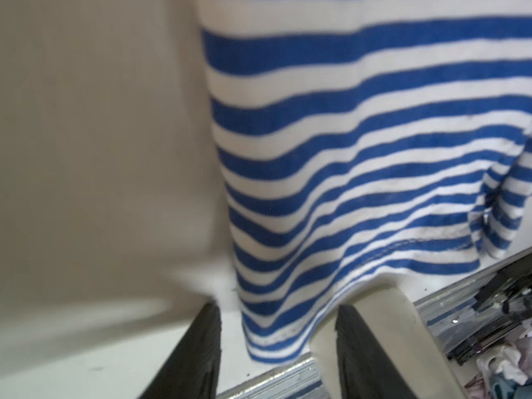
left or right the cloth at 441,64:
Right
